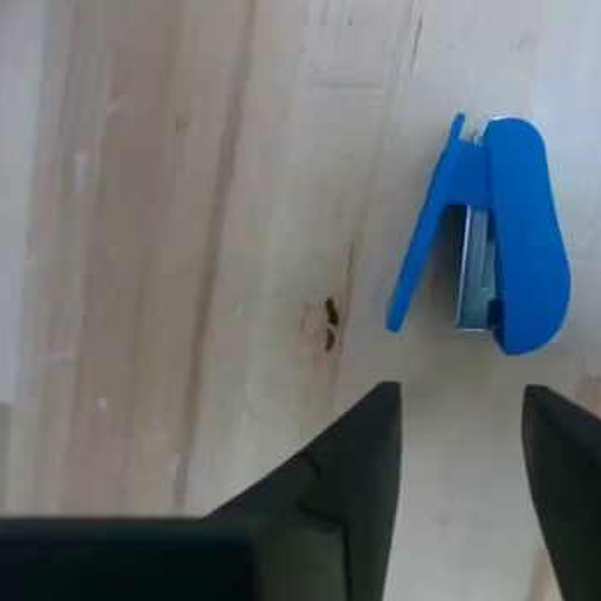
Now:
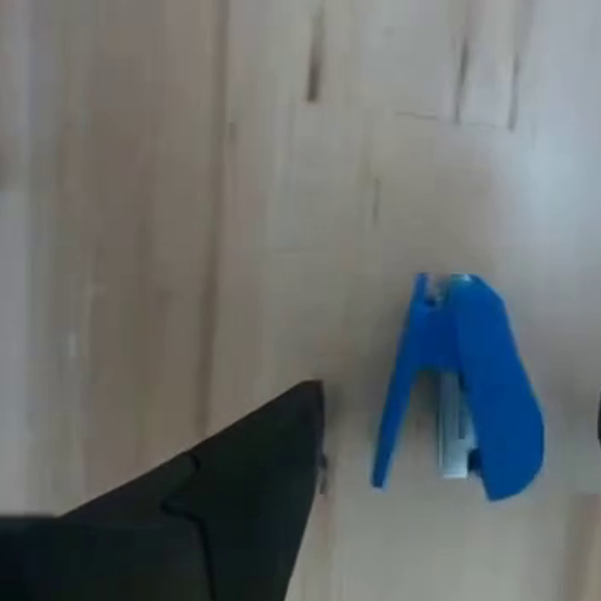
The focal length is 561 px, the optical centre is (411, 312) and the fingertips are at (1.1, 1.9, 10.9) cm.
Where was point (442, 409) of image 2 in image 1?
[466, 256]
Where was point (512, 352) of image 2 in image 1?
[547, 192]
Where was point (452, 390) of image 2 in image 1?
[479, 232]
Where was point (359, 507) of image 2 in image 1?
[371, 355]
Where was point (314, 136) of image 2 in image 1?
out of view
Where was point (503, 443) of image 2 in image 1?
[528, 295]
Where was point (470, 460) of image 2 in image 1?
[491, 313]
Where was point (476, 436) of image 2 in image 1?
[499, 286]
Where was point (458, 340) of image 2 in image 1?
[492, 178]
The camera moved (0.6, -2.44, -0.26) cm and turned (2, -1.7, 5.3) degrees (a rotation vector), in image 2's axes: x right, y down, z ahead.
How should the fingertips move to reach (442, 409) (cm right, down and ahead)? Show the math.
Same point in image 1: (466, 256)
Lens distortion: small
Corrected for the turn = (466, 256) rotated by (-2, 1.7, -5.3) degrees = (478, 270)
Parallax in y = 270 − 409 = -139 px
Pixels from centre = 270 − 312 = -42 px
Depth = (focal length × move down − pixels from centre × move ahead) / parallax = (561 × (-2.44) − (-42) × (-0.26)) / (-139) = (-1368.84 − 10.92) / (-139) = -1379.76 / (-139) = 9.9 cm
Right of the camera = (x − centre x) × depth / focal length = (442 − 411) × 9.9 / 561 = 0.5 cm
Down from the camera = (y − centre y) × depth / focal length = (409 − 312) × 9.9 / 561 = 1.7 cm
From the fingertips = (right, down, depth) − fingertips = (0.5, 1.7, 9.9) − (1.1, 1.9, 10.9) = (-0.6, -0.2, -1.0) cm
Is that point where the fingertips would close? yes
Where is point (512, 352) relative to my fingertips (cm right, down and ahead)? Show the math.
Same point in image 1: (547, 192)
Lens distortion: small
Corrected for the turn = (547, 192) rotated by (-2, 1.7, -5.3) degrees = (553, 199)
Parallax in y = 199 − 352 = -153 px
Pixels from centre = 199 − 312 = -113 px
Depth = (focal length × move down − pixels from centre × move ahead) / parallax = (561 × (-2.44) − (-113) × (-0.26)) / (-153) = (-1368.84 − 29.38) / (-153) = -1398.22 / (-153) = 9.1 cm
Right of the camera = (x − centre x) × depth / focal length = (512 − 411) × 9.1 / 561 = 1.6 cm
Down from the camera = (y − centre y) × depth / focal length = (352 − 312) × 9.1 / 561 = 0.6 cm
From the fingertips = (right, down, depth) − fingertips = (1.6, 0.6, 9.1) − (1.1, 1.9, 10.9) = (0.5, -1.3, -1.8) cm
Is that point where the fingertips would close? maybe
